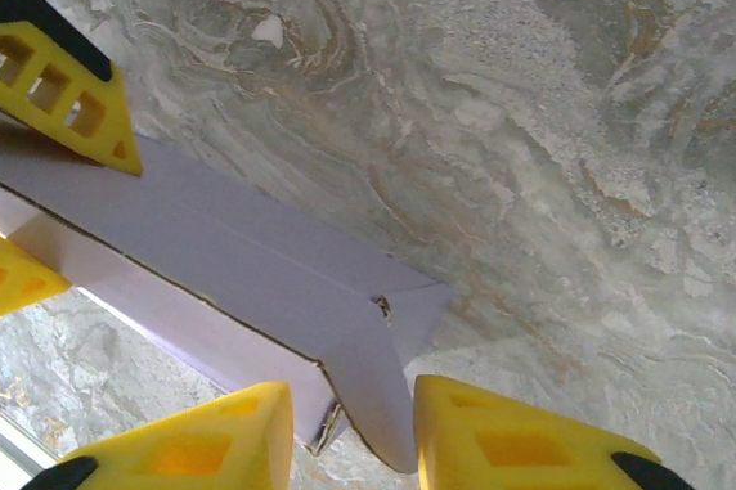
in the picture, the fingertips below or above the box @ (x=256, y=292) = below
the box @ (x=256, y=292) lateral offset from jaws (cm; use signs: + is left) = +2
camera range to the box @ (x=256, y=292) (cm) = 12
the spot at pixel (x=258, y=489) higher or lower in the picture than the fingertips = lower
